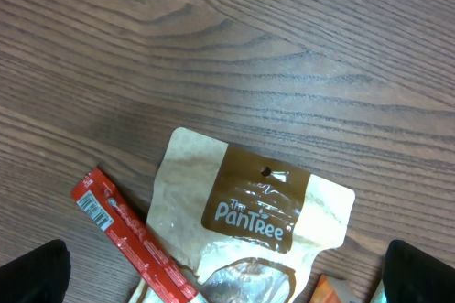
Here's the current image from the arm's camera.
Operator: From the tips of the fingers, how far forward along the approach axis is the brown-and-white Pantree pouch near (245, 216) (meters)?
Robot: The brown-and-white Pantree pouch near (245, 216) lies ahead of the gripper tips, along the gripper axis, by 0.106 meters.
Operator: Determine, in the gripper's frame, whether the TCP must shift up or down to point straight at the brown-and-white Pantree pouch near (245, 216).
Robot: In the tool frame, pointing straight at the brown-and-white Pantree pouch near (245, 216) requires the gripper to move down.
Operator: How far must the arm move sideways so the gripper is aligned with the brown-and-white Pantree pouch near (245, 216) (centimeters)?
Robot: The horizontal offset in the image from the tool tip to the brown-and-white Pantree pouch near (245, 216) is 1.9 centimeters to the right.
